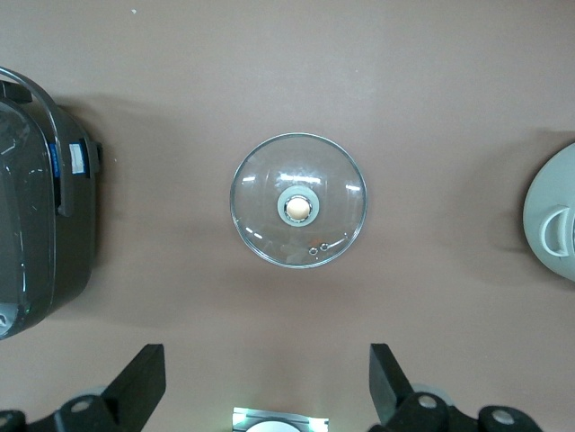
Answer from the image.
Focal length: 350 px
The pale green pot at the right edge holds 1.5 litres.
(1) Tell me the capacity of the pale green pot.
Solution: The pale green pot holds 1.5 litres.
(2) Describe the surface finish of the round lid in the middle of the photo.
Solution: clear and glossy
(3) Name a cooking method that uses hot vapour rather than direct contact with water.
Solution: steaming
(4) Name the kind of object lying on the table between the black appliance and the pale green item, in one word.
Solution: Lid
(5) What distance is the point at (x=376, y=419) from the camera at, in meters? Answer in a sentence.
Solution: I'd say 0.692m.
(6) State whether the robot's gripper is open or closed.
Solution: The gripper is open.
